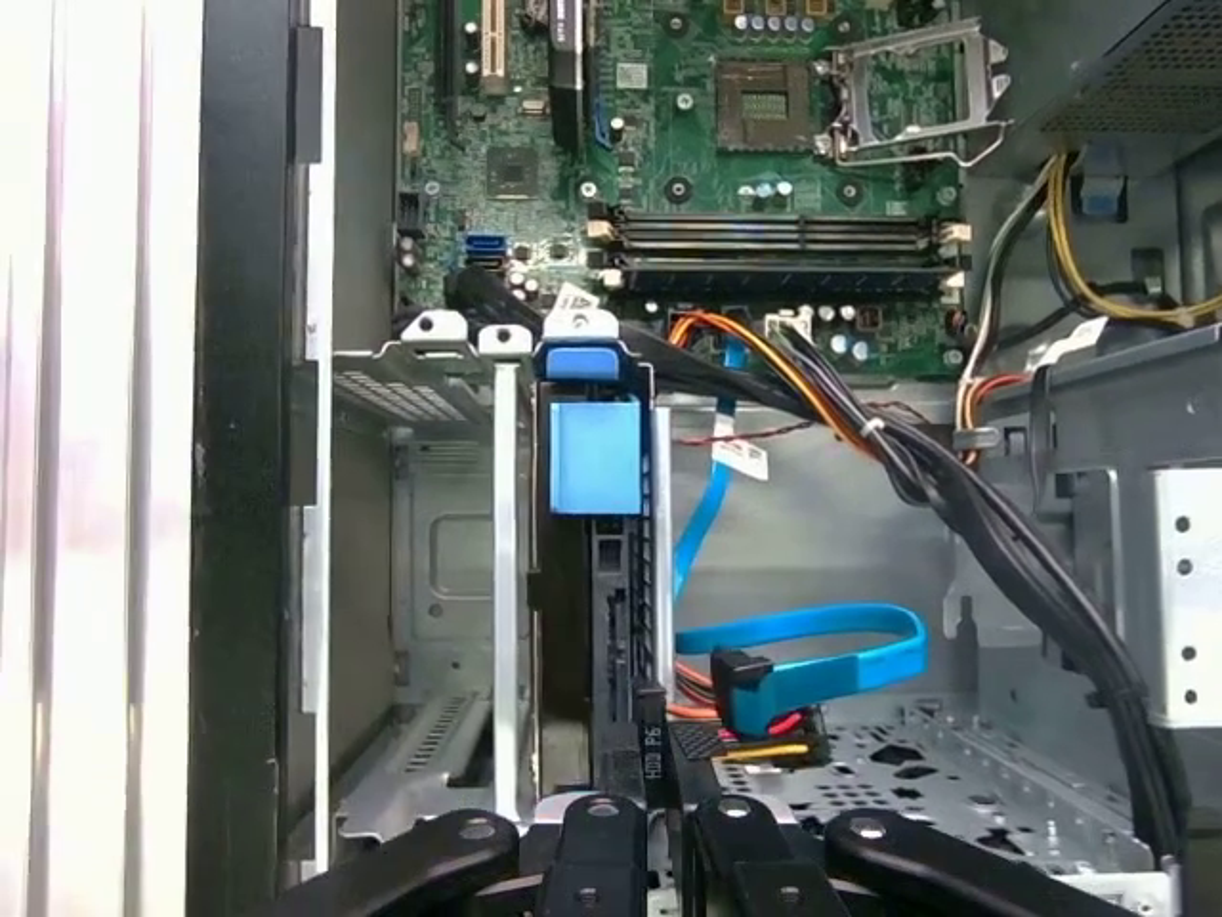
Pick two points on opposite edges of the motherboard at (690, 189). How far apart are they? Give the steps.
Real size ≈ 24.2 cm
Opposite edges: (400, 189), (959, 189)
Size in pixels = 959 - 400 = 559 px
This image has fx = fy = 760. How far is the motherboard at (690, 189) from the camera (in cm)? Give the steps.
Depth = focal length · real size / size in pixels = 760 · 24.2 / 559 = 32.9 cm
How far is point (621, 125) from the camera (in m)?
0.315
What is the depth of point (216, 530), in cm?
15.6
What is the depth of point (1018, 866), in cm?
10.2
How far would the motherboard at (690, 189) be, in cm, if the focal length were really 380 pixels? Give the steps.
Depth = focal length · real size / size in pixels = 380 · 24.2 / 559 = 16.5 cm
